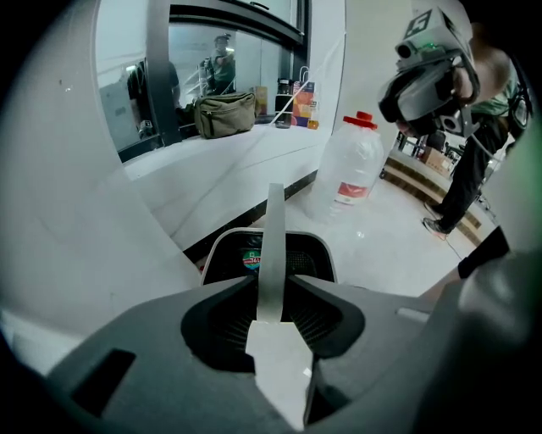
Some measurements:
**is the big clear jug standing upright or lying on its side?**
standing upright

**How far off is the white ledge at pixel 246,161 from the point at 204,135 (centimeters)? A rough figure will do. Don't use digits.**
Twenty centimetres

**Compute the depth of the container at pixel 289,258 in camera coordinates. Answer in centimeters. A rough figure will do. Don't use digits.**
Thirty-four centimetres

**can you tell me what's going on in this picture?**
a gripper is pointed at a dark bin on the floor beside a clear plastic jug, with a bag on a white window ledge and someone holding a handheld device on the right.

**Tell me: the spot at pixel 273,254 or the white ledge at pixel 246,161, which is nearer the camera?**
The spot at pixel 273,254

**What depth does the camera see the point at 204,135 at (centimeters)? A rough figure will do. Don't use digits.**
Forty centimetres

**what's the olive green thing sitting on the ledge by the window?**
a small fabric bag

